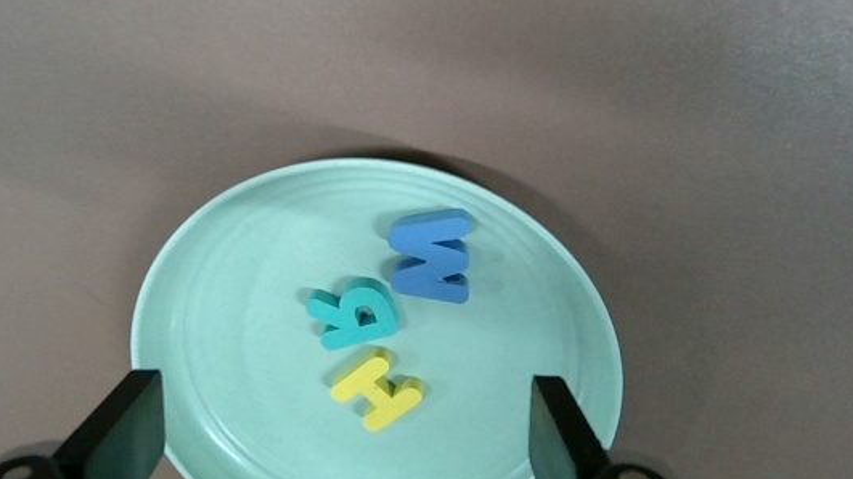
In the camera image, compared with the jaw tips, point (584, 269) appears higher.
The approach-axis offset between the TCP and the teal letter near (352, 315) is 0.096 metres.
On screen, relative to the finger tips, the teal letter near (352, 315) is higher.
